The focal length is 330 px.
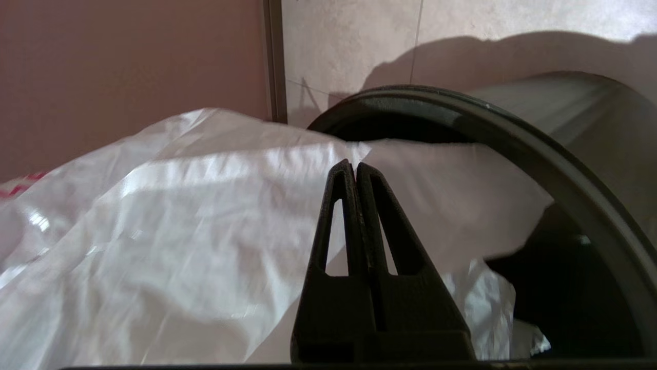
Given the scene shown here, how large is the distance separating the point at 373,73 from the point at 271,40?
0.243 meters

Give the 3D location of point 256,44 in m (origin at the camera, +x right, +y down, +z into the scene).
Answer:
(-0.134, -0.263, 0.615)

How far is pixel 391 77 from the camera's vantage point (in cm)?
47.6

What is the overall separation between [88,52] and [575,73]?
1.946ft

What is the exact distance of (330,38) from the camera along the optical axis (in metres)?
0.532

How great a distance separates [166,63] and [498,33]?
0.479 metres

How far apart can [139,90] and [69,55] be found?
0.316 feet

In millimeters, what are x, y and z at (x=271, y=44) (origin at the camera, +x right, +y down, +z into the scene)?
(-110, -270, 631)

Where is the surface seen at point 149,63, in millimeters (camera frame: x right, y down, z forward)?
(-280, -192, 514)

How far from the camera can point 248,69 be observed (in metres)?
0.627

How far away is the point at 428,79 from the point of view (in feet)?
1.406

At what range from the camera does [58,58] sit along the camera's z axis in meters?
0.440

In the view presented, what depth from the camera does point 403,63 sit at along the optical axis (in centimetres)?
45.1

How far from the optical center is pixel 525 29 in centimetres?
32.3

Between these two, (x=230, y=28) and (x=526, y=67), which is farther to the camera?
(x=230, y=28)

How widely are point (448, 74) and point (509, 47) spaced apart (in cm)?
7.7

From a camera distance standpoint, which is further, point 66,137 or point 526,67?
point 66,137

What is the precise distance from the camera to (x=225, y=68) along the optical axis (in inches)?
23.55

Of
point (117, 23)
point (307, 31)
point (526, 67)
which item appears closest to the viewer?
point (526, 67)

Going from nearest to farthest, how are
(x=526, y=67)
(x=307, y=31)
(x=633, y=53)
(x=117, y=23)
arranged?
(x=633, y=53)
(x=526, y=67)
(x=117, y=23)
(x=307, y=31)

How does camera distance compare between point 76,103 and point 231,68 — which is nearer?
point 76,103

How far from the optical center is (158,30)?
503mm

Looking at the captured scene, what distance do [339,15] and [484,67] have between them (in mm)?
242
